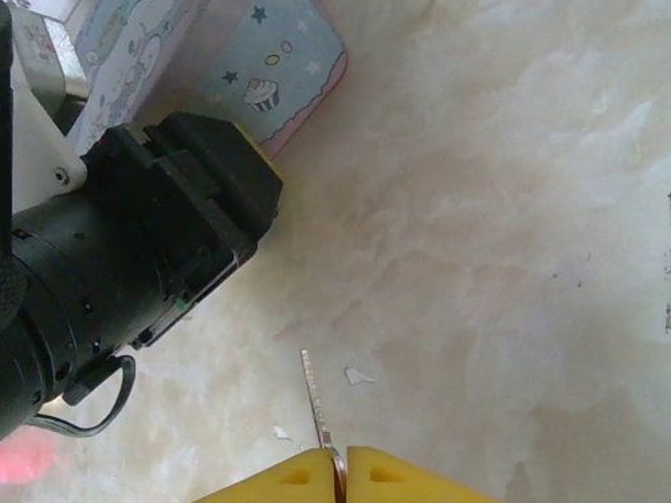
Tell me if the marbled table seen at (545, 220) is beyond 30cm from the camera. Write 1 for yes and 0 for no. 0
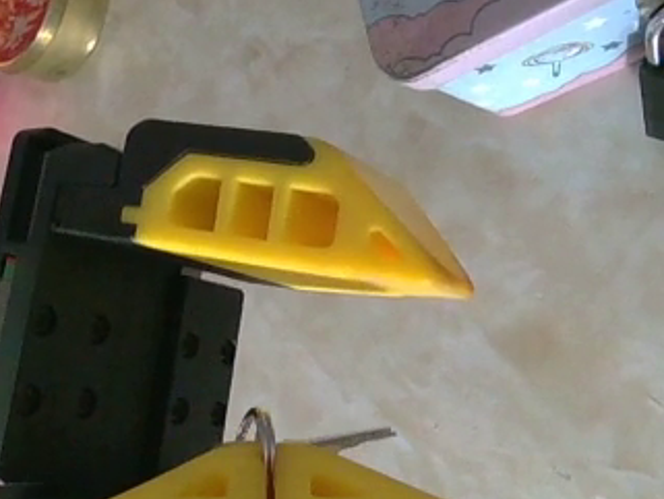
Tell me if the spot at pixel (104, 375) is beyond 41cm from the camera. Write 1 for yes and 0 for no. 0
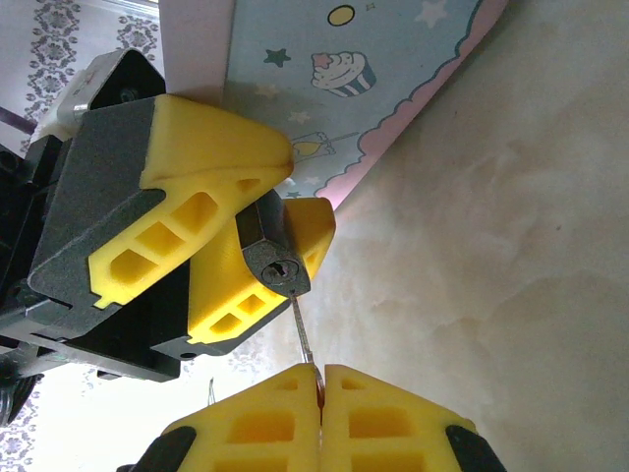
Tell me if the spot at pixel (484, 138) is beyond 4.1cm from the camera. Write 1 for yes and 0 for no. 1
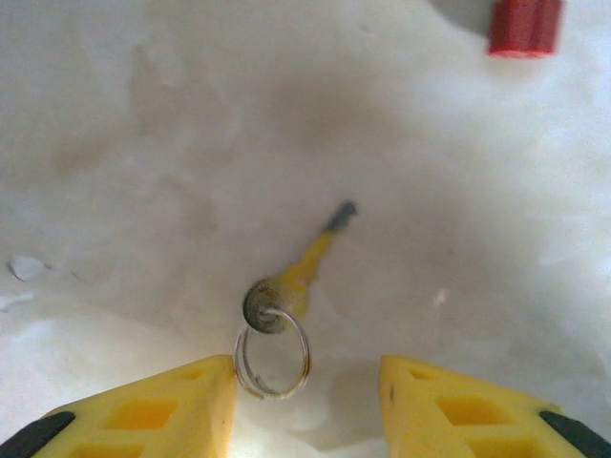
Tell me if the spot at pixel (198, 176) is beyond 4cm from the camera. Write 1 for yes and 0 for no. 1
